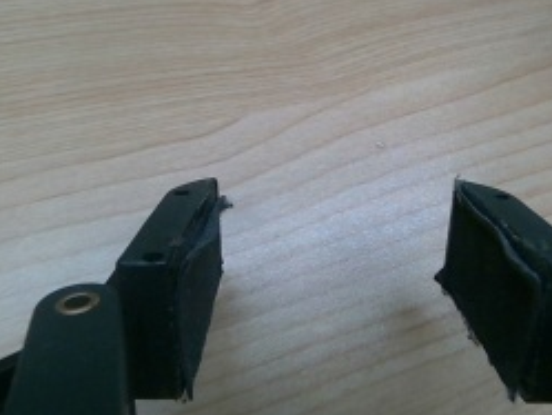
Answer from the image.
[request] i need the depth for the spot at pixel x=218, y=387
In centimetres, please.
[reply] 10.6 centimetres
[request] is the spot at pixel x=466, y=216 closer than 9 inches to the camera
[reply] Yes
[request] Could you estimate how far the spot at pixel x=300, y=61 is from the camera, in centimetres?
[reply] 15.4 centimetres
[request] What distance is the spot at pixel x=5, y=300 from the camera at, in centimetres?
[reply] 11.3 centimetres
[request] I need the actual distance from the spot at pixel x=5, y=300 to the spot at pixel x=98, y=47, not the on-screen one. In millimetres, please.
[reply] 82 millimetres
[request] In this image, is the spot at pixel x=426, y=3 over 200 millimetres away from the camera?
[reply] No
